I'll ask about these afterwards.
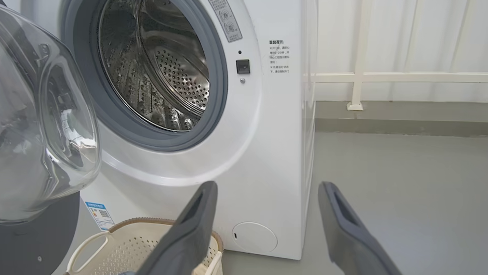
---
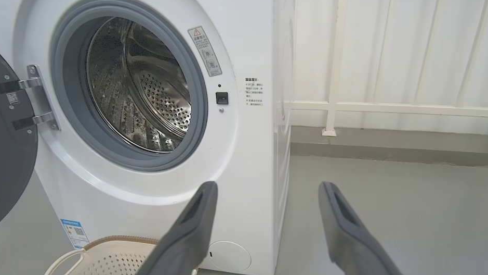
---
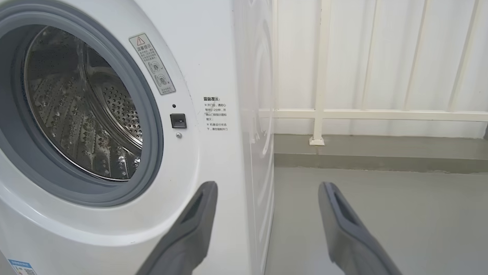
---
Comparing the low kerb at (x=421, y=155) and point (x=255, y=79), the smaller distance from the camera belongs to point (x=255, y=79).
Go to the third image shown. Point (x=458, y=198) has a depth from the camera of 83.1 cm.
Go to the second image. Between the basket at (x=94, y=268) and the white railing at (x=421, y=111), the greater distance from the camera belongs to the white railing.
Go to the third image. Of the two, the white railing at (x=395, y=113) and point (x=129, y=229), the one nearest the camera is point (x=129, y=229).
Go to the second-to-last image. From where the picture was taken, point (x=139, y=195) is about 59.4 cm away.
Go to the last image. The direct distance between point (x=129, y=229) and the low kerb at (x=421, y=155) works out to 107.8 cm.
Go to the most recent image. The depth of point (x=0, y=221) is 52.2 cm.
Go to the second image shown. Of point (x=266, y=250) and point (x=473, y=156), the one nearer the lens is point (x=266, y=250).
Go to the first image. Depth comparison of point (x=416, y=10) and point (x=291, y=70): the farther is point (x=416, y=10).
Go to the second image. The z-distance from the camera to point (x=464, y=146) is 103.8 cm.
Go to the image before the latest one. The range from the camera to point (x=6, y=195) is 49.4 cm.
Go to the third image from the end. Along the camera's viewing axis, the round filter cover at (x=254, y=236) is 56.1 cm out.
